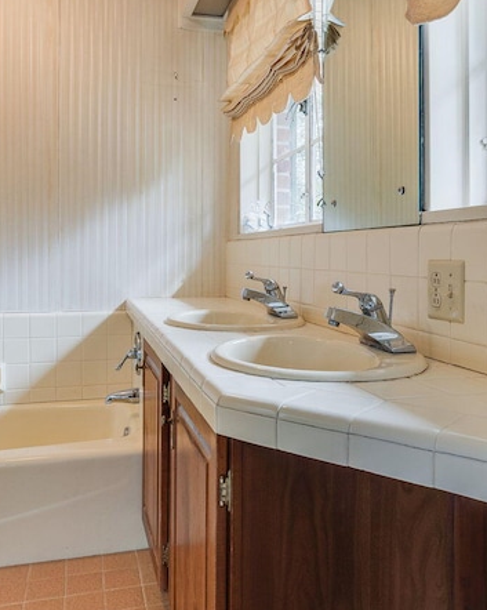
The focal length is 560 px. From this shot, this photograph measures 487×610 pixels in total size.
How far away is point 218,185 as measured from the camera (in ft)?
9.45

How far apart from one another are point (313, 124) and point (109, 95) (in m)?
1.14

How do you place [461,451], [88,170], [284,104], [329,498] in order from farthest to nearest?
[88,170] > [284,104] > [329,498] > [461,451]

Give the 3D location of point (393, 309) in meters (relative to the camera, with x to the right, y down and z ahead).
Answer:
(0.37, 0.01, 1.36)

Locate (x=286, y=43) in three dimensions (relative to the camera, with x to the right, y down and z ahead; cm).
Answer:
(15, -91, 184)

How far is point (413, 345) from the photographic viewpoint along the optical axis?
49.0 inches

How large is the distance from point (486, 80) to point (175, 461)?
1167 mm

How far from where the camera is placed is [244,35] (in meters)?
2.31

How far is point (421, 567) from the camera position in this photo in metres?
1.08

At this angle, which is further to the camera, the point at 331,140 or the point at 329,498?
the point at 331,140

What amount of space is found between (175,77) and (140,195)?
63 cm

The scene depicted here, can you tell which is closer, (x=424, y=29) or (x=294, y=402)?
(x=294, y=402)

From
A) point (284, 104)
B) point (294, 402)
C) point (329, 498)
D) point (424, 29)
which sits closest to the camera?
point (294, 402)

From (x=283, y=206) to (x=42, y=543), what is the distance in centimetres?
166

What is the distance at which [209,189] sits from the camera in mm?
2870

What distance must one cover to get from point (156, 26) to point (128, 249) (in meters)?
1.13

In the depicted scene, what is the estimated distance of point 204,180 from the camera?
2855mm

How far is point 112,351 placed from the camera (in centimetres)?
275

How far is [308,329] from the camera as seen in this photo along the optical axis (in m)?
1.69

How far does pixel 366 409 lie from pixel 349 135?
1.04m

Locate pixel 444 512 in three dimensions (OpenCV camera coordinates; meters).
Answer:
(0.37, 0.38, 1.08)

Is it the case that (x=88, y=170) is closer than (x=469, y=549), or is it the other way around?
(x=469, y=549)

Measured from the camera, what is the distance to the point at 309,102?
6.97ft
